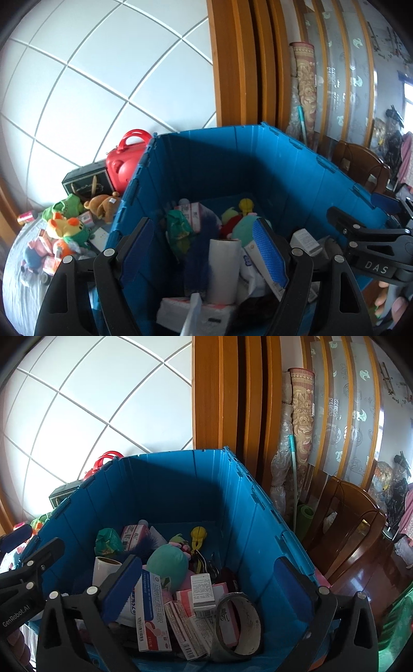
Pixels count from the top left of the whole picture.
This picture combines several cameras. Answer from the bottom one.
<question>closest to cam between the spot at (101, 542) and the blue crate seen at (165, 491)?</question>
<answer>the spot at (101, 542)</answer>
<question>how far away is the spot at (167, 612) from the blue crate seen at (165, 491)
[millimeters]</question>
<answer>442 millimeters</answer>
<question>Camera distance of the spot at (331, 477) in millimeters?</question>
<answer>646 millimeters</answer>
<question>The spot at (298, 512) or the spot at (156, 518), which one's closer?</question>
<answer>the spot at (156, 518)</answer>
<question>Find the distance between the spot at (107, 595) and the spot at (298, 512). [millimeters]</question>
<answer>1242 millimeters</answer>
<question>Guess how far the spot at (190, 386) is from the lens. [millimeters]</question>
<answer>622 millimeters</answer>
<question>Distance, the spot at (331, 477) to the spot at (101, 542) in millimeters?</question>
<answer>1009 millimeters</answer>
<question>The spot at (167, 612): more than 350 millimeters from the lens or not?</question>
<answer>no</answer>
